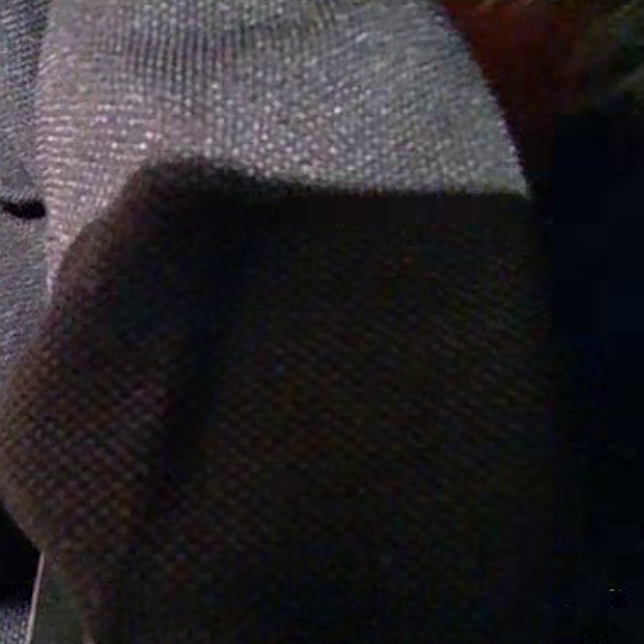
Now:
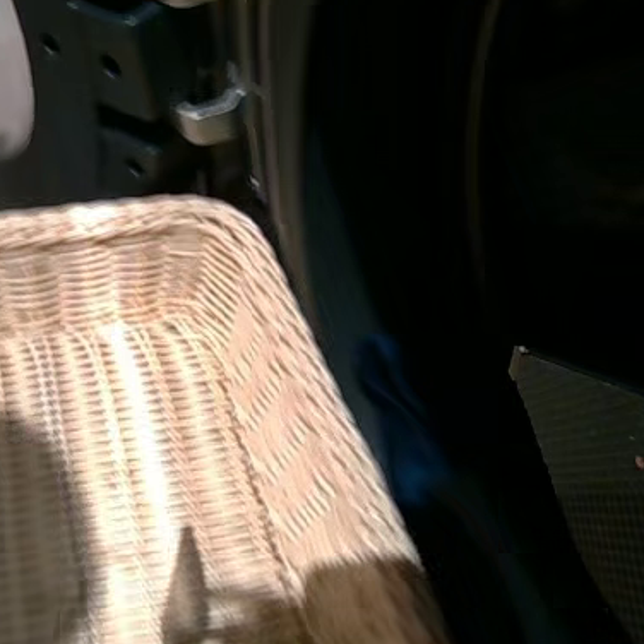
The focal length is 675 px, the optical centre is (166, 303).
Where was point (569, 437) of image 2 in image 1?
on the gripper
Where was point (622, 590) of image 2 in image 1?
on the gripper
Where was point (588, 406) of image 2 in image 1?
on the gripper
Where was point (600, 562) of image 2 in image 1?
on the gripper
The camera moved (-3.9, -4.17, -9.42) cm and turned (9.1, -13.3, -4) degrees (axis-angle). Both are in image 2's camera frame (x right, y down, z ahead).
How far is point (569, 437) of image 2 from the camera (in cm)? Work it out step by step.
Same point in image 1: it moves with the camera, so can't triangulate
Depth ≈ 9.0 cm
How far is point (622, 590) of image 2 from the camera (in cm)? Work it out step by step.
Same point in image 1: it moves with the camera, so can't triangulate
Depth ≈ 8.2 cm
